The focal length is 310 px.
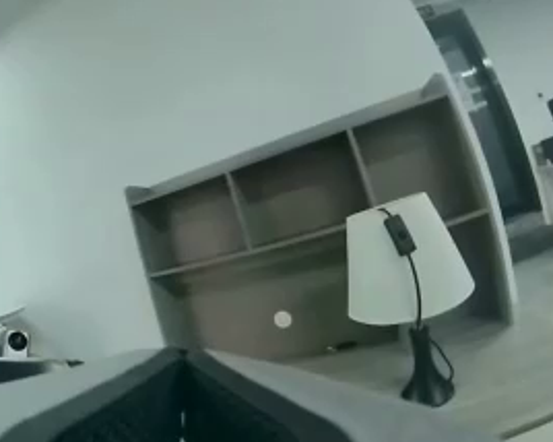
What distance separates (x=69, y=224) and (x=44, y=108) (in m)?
0.502

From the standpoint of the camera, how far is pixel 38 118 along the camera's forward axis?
3.150 feet

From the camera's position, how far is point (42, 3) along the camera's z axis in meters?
0.939

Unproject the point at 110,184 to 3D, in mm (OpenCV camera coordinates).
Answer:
(-548, -117, 927)

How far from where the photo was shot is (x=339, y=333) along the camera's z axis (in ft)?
2.762

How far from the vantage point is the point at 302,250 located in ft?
2.772

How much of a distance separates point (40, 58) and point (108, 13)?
0.389 metres

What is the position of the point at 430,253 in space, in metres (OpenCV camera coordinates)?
(0.237, 0.050, 0.484)

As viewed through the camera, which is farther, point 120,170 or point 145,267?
point 120,170

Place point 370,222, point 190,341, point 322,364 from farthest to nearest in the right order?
point 190,341, point 322,364, point 370,222

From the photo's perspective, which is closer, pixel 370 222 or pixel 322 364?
pixel 370 222

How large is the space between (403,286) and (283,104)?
583mm

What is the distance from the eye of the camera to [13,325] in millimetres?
1003

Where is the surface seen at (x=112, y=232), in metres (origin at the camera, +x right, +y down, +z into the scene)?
(-0.539, 0.046, 0.934)

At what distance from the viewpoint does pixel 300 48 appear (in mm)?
828

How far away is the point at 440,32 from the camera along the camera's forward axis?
295.0cm

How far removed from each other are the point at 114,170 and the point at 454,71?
360.9 centimetres

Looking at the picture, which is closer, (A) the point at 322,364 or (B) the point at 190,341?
(A) the point at 322,364

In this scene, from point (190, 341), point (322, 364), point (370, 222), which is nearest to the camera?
point (370, 222)

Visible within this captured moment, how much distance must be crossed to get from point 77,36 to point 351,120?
1081 mm

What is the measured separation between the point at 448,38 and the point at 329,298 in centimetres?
354.3

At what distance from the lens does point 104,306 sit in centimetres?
95.3

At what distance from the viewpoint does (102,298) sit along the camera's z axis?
0.952 meters
